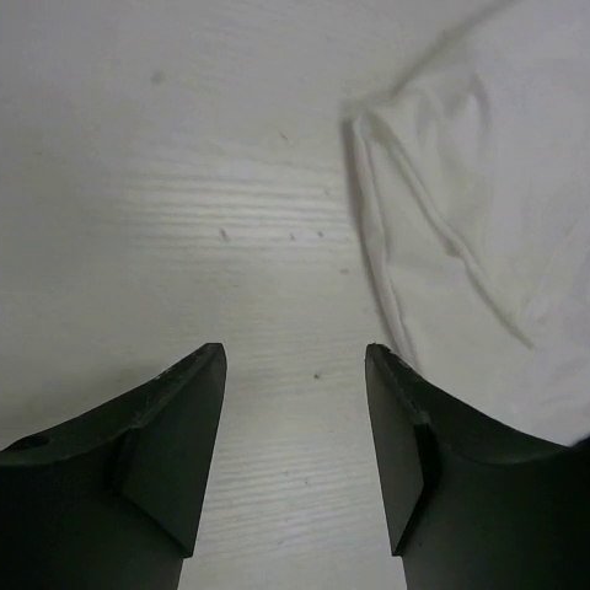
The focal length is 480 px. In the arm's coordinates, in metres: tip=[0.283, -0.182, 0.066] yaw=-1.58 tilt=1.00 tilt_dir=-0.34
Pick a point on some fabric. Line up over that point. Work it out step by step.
Fabric: pixel (534, 169)
Going straight down, the gripper lands at: (239, 347)
Gap right in the picture ≈ 0.170 m
Gap up in the picture ≈ 0.096 m
Picture right, in the arm's axes = (cos(yaw), sin(yaw)) = (cos(-1.58), sin(-1.58)) = (-0.009, -1.000)
Picture up, in the arm's axes = (-sin(yaw), cos(yaw)) = (1.000, -0.009)
Move = gap right × picture right + gap up × picture up = 0.170 × (-0.009, -1.000) + 0.096 × (1.000, -0.009) = (0.094, -0.171) m
Goal = tip + move = (0.283, -0.182) + (0.094, -0.171) = (0.377, -0.353) m
Distance to move = √(0.094² + (-0.171)²) = 0.195 m
Lined up before the move (within 0.02 m)? 0.195 ≥ 0.02, so no
